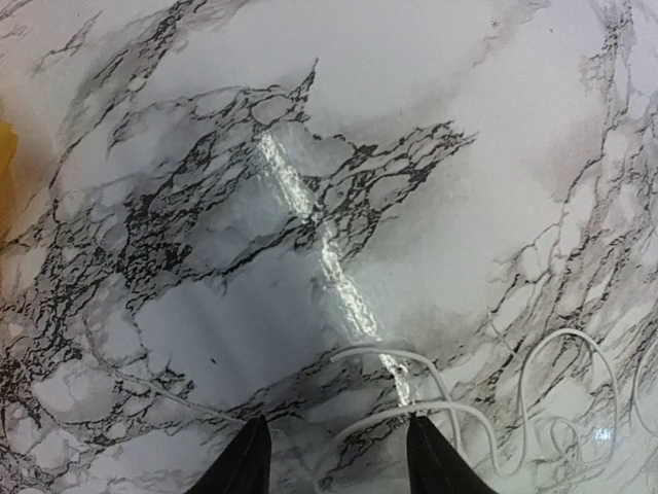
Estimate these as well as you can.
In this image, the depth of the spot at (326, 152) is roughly 10.2 cm.
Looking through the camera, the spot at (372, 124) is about 10.3 cm away.
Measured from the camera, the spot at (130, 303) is 9.5 cm away.
